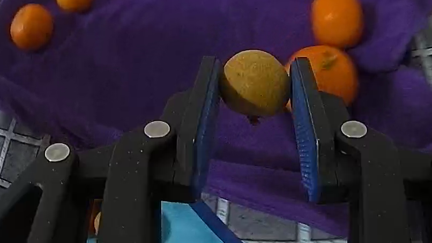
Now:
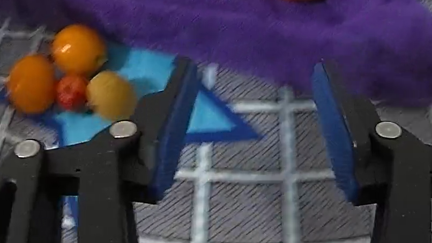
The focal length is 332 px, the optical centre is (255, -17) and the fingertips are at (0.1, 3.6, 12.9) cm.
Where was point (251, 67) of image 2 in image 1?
[266, 208]
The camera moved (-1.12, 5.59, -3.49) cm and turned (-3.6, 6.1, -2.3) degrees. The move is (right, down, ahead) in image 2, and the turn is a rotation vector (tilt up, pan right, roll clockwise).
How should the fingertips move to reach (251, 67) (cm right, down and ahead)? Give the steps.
Match in image 1: (266, 208)
Lens distortion: too large to triangulate
Depth by eye ≈ 17.9 cm
Right of the camera ≈ -0.2 cm
Down from the camera ≈ 4.7 cm
Offset = (right, down, depth) - fingertips = (-0.2, 4.7, 17.9) - (0.1, 3.6, 12.9) = (-0.3, 1.1, 5.0) cm
Between the fingers? no
